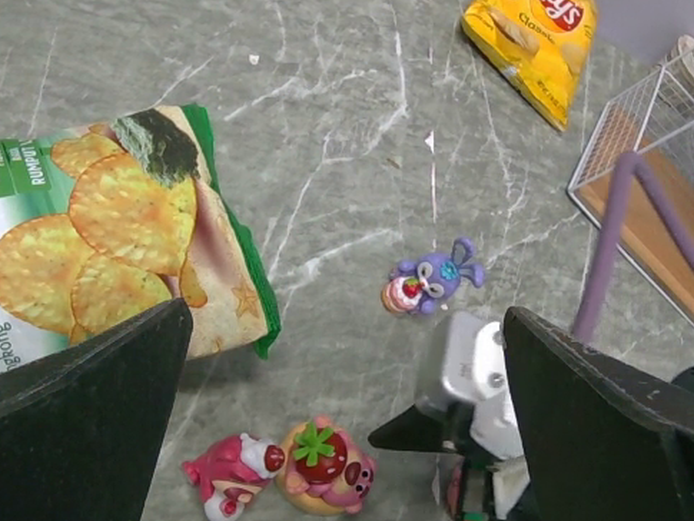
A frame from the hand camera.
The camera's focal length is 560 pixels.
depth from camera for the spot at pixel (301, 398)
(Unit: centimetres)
38.3 centimetres
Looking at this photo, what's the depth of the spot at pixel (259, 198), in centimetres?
41.9 centimetres
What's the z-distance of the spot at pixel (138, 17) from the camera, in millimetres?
421 millimetres
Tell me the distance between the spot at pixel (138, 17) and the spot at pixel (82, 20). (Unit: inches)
1.6 inches
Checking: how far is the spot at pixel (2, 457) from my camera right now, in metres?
0.076 metres
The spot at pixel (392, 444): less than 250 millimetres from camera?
No
